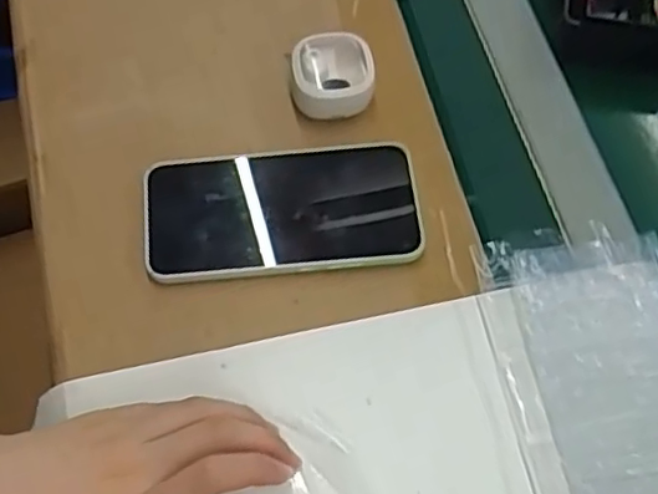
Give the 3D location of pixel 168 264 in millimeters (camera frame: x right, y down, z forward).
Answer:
(-90, 10, 399)

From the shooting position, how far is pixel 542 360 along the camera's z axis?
1.287 feet

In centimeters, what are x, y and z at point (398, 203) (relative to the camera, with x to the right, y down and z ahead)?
(4.0, -2.5, 42.4)

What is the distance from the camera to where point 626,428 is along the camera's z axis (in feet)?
1.240

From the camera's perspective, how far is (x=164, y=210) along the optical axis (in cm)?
41.5

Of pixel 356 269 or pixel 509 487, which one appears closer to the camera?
pixel 509 487

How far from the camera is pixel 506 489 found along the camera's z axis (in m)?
0.367

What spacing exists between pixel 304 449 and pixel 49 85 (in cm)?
28.5

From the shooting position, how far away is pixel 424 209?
1.404ft

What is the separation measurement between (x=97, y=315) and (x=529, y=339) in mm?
236

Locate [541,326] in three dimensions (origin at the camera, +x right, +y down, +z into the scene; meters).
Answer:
(0.115, 0.044, 0.401)

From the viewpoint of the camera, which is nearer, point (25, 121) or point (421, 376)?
point (421, 376)

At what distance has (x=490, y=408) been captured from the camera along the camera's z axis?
14.86 inches

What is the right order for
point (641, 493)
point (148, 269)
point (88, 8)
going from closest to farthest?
point (641, 493) < point (148, 269) < point (88, 8)

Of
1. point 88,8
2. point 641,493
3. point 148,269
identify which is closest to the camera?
point 641,493

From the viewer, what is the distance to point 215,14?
48.8 cm

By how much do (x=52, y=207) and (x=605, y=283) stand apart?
1.047 ft

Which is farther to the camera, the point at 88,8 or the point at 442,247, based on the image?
the point at 88,8

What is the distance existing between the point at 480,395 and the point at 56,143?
0.290m

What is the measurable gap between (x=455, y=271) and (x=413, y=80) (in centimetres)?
14.6

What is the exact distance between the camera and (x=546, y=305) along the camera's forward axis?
0.407 m

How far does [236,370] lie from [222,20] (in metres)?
0.242

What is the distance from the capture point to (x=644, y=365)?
39.4 cm
